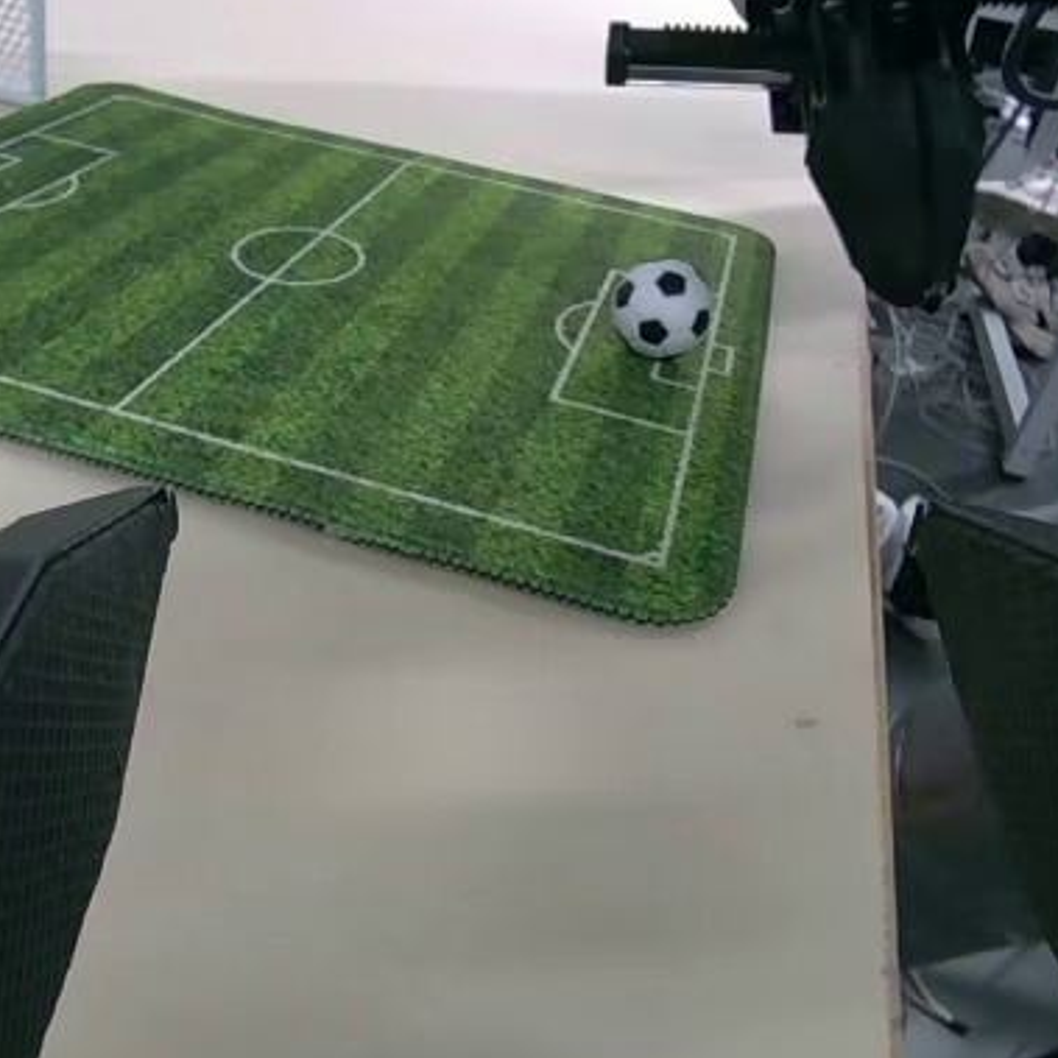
Width across the ball at (660, 305), please.
=> 2.2 cm
What's the range from the camera to the ball at (660, 305)?
=> 25.3 cm
